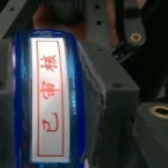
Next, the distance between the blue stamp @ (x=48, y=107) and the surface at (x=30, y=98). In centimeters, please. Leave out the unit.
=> 0.6
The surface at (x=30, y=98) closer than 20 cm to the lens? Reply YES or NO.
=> YES
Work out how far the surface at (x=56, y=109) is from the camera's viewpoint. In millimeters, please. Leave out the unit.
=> 92
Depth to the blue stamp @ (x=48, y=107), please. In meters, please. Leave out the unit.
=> 0.092
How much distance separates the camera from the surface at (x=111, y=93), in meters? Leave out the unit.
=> 0.083
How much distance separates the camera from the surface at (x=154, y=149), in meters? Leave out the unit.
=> 0.071
